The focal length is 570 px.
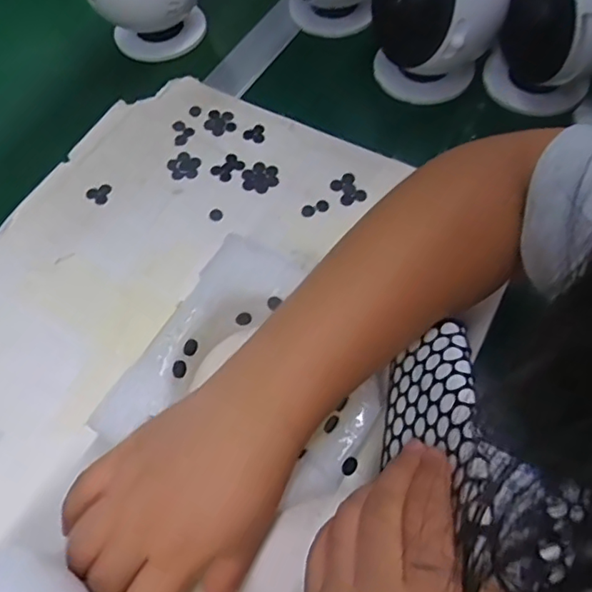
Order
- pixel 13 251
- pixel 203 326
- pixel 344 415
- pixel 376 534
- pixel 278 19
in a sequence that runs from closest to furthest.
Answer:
1. pixel 376 534
2. pixel 344 415
3. pixel 203 326
4. pixel 13 251
5. pixel 278 19

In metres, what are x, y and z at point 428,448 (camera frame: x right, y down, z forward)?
(0.061, 0.070, 0.263)

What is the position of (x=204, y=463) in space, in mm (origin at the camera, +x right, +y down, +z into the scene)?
(-42, 78, 271)

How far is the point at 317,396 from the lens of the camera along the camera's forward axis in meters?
0.29

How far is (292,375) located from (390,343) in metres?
0.06

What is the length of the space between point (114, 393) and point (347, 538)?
160 millimetres

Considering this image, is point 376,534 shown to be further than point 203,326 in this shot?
No

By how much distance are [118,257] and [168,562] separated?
0.748ft

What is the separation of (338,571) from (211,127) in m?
0.36

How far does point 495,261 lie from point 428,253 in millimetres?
38

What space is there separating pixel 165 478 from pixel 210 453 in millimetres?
22

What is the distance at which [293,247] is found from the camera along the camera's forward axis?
41.1 cm

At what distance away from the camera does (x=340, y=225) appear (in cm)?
41.9

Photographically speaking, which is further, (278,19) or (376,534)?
(278,19)

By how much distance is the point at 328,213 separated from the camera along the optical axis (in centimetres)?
42.8

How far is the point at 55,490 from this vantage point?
345mm

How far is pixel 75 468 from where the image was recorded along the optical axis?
349 millimetres

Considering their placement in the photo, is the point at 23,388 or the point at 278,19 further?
the point at 278,19

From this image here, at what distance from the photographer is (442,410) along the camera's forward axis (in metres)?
0.27

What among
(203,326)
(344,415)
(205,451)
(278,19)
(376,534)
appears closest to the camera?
(376,534)

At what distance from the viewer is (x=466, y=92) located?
463 mm

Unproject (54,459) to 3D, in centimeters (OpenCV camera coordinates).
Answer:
(-14.5, 9.8, 35.4)

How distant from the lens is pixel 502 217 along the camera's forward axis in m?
0.31
